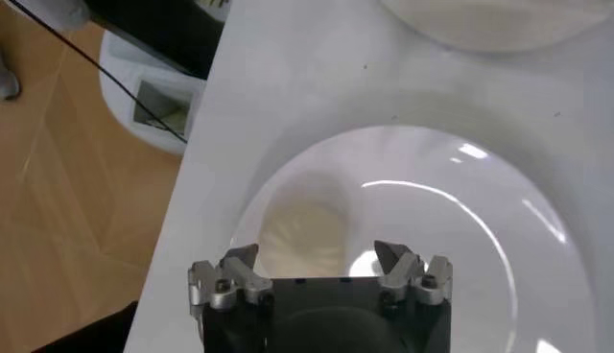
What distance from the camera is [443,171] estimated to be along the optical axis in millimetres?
289

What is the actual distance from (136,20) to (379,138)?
67.1 cm

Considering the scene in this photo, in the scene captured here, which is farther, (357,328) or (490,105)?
(490,105)

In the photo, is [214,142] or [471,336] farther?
[214,142]

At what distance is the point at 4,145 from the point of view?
1246 millimetres

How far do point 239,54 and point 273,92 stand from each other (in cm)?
5.9

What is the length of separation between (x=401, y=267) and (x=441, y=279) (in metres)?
0.024

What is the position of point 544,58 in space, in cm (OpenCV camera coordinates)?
(23.1, -12.2, 30.7)

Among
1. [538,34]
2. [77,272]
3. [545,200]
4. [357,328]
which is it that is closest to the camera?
[357,328]

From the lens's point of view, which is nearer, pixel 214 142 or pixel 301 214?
pixel 301 214

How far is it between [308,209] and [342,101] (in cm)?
11.9

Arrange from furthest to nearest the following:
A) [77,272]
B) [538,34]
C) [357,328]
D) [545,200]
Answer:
[77,272] → [538,34] → [545,200] → [357,328]

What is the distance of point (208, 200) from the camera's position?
12.92 inches

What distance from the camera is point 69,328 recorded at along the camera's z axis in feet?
3.783

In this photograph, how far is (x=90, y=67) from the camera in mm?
1229

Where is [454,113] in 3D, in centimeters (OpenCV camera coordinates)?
(14.3, -6.8, 31.0)

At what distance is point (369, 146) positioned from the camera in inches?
11.50

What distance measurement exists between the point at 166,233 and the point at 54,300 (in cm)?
122.6

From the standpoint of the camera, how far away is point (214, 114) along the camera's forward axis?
337mm

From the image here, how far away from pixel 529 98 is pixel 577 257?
0.151 metres

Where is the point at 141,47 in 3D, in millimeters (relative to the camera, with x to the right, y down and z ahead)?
(-412, -331, 770)

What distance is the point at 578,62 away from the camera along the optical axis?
30.3 centimetres

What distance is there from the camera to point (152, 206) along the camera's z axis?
1.148 meters
